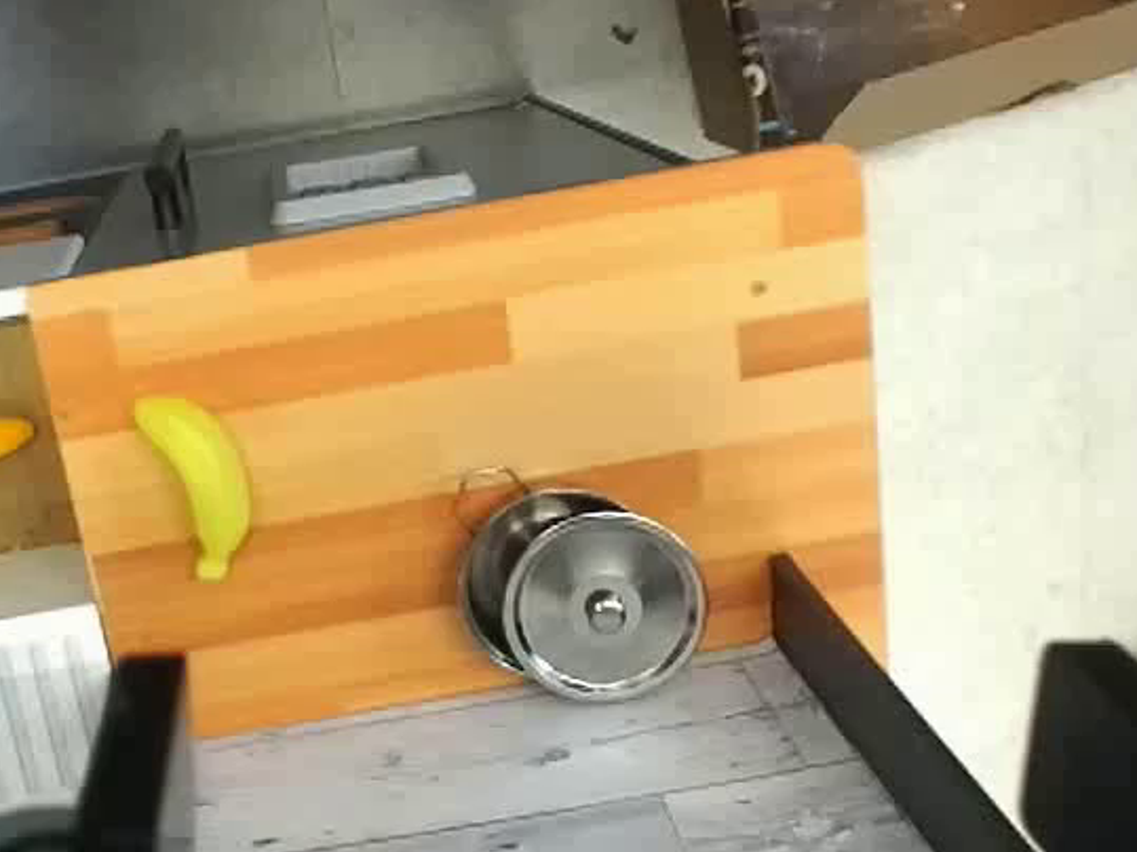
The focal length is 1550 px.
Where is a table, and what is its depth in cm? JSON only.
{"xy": [355, 376], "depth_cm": 74.4}
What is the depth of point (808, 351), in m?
0.75
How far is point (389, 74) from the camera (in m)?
1.26
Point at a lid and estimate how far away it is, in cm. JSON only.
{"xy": [606, 604], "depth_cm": 73.9}
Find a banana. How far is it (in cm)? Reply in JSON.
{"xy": [199, 481], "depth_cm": 73.9}
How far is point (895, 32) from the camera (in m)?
1.18
